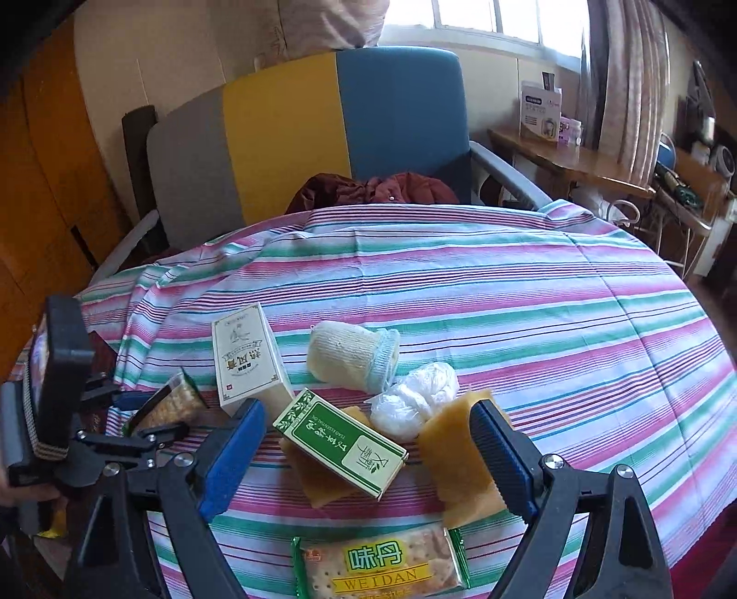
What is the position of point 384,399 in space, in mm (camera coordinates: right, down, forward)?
(12, 53, 185)

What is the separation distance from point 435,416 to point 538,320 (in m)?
0.18

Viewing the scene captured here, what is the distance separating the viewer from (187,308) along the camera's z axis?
12.53 inches

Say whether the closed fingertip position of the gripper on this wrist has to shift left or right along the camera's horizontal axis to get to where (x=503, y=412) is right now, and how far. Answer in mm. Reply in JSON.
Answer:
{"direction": "right", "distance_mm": 111}

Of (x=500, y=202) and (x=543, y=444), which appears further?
(x=500, y=202)

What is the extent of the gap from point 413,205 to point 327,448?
14.64 inches

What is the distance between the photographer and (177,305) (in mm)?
330

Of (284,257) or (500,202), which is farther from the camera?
(500,202)

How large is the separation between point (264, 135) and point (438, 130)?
534 mm

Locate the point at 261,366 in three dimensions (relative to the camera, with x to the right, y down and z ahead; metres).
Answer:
(-0.078, 0.033, 0.200)

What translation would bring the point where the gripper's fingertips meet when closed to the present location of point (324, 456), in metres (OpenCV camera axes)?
(-0.024, 0.035, 0.007)

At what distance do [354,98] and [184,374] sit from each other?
82.8 centimetres

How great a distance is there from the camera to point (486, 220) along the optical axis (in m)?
0.39

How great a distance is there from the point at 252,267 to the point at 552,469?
366 mm

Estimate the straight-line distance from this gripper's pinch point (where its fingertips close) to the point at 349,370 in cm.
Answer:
8.2

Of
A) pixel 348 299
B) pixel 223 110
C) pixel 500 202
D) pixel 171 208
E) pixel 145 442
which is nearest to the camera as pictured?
pixel 145 442

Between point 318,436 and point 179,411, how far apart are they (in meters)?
0.15

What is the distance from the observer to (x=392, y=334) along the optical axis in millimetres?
232

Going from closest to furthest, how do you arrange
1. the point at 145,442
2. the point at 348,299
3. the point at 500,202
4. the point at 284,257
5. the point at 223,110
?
the point at 145,442 → the point at 348,299 → the point at 284,257 → the point at 223,110 → the point at 500,202

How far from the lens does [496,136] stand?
82.7 centimetres

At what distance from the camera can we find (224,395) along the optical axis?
184mm

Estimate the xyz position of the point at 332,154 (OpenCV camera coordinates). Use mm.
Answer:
(-104, -501, 740)

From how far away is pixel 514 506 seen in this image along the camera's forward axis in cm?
6.6

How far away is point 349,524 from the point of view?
0.16 metres

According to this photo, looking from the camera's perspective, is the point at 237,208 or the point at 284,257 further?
the point at 237,208

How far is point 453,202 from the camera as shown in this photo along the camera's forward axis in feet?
2.19

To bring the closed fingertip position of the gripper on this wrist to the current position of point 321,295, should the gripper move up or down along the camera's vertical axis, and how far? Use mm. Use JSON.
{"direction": "up", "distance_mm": 66}
